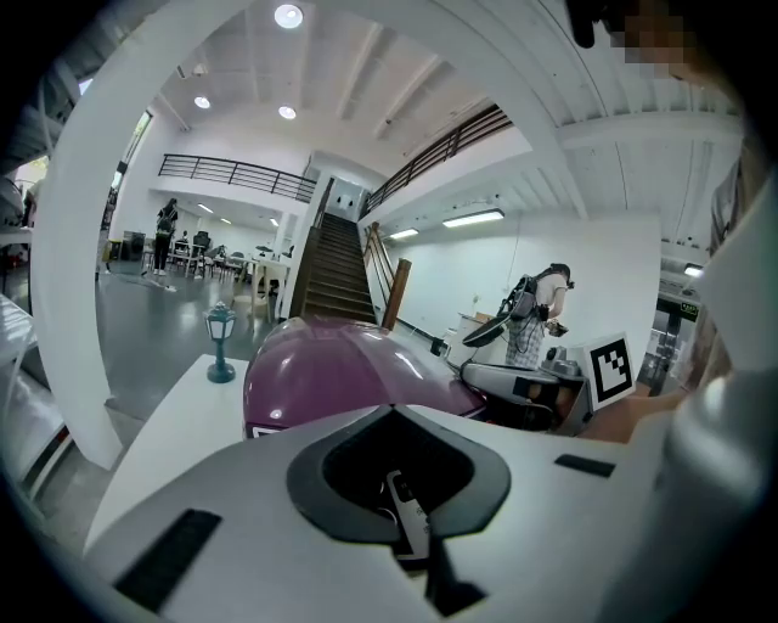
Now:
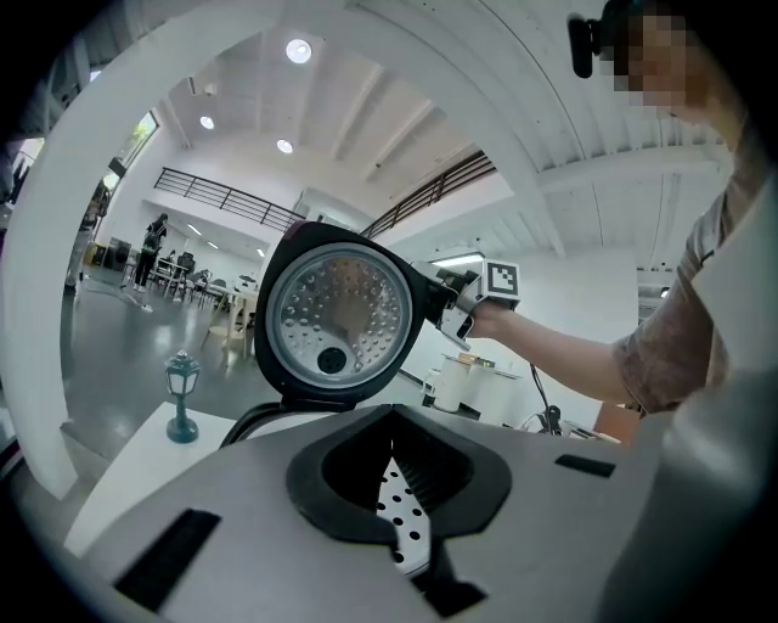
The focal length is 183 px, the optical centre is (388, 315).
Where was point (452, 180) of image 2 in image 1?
[468, 134]
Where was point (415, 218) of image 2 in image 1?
[430, 174]
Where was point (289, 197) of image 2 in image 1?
[298, 163]
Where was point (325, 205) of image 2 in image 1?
[335, 167]
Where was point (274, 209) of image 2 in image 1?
[283, 177]
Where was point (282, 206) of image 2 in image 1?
[291, 173]
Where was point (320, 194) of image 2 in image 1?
[329, 156]
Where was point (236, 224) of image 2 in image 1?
[246, 197]
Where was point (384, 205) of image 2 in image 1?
[398, 162]
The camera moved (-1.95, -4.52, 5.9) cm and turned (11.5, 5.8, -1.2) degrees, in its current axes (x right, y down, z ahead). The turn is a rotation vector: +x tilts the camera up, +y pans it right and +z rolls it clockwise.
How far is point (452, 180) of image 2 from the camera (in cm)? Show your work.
Match in image 1: (468, 134)
Lens distortion: too large to triangulate
Depth ≈ 248.3 cm
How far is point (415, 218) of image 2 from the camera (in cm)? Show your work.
Match in image 1: (430, 174)
Lens distortion: too large to triangulate
Depth ≈ 285.3 cm
